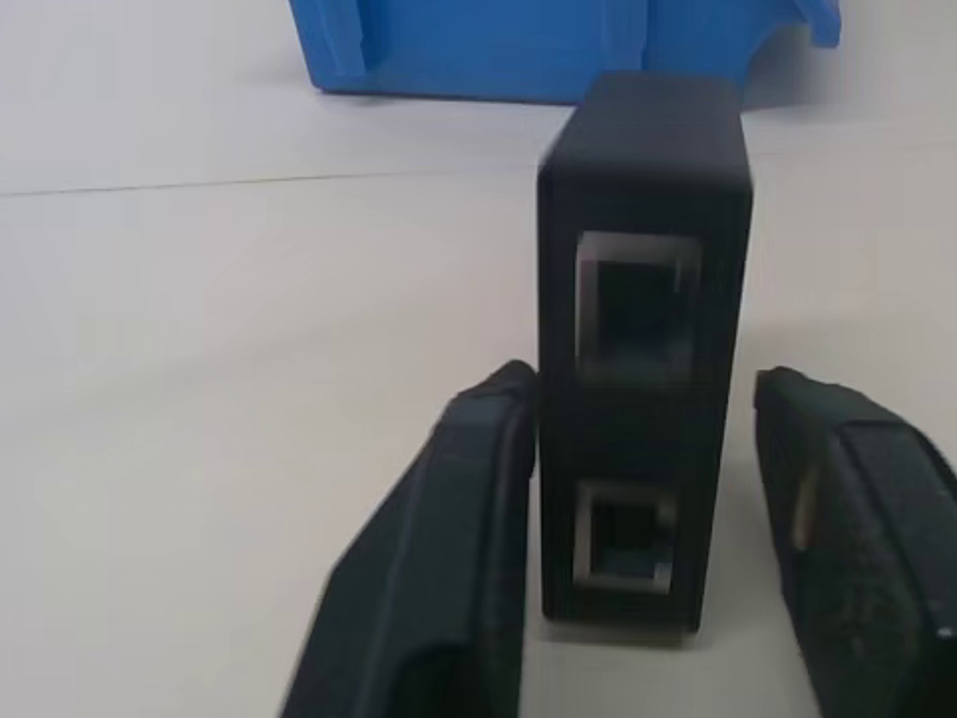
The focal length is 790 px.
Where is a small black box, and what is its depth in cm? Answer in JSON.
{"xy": [645, 185], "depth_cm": 7.8}
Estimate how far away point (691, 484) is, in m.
0.093
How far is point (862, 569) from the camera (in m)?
0.065
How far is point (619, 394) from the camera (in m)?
0.088
